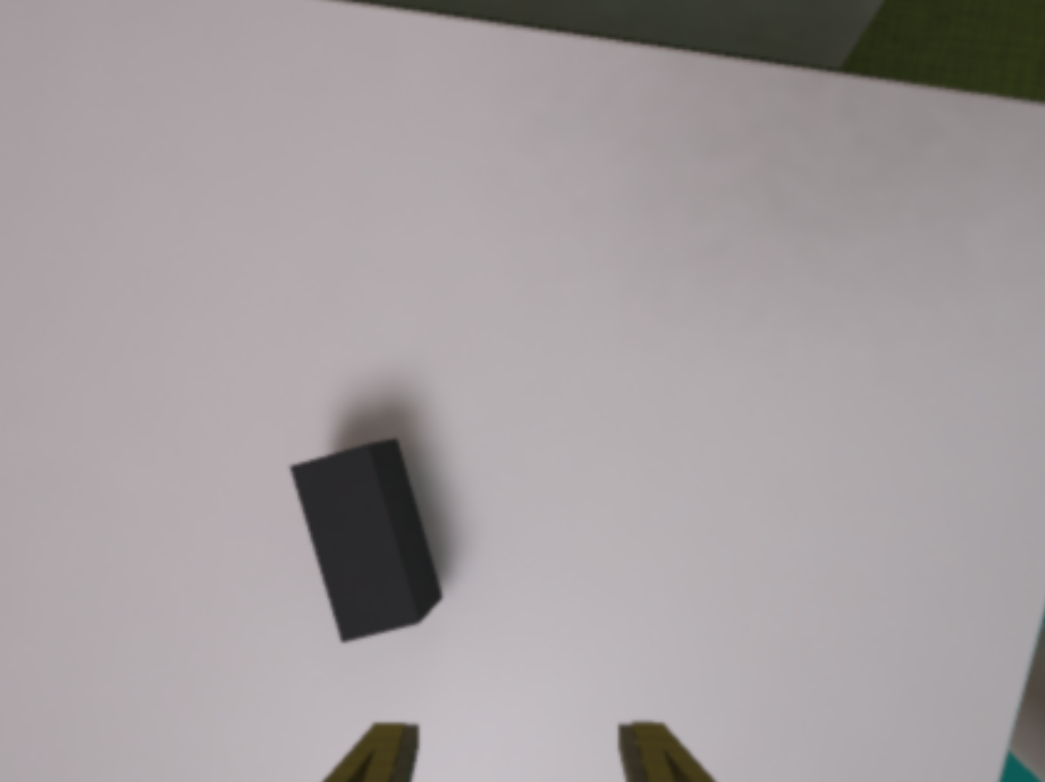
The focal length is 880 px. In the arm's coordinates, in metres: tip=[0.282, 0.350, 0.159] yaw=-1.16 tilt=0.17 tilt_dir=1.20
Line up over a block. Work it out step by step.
Block: at (368, 539)
Where the gripper would land: (583, 530)
Error right in the image: about -0.074 m
Error up in the image: about 0.001 m
Image right, in the arm's axes = (cos(yaw), sin(yaw)) = (cos(-1.16), sin(-1.16)) = (0.399, -0.917)
Image up, in the arm's axes = (-sin(yaw), cos(yaw)) = (0.917, 0.399)
Move = error right * image right + error up * image up = -0.074 * (0.399, -0.917) + 0.001 * (0.917, 0.399) = (-0.029, 0.068) m
New position = tip + move = (0.282, 0.350) + (-0.029, 0.068) = (0.253, 0.418) m
Distance to move = sqrt((-0.029)^2 + 0.068^2) = 0.074 m
Lined up before the move (within 0.02 m)? 0.074 >= 0.02, so no
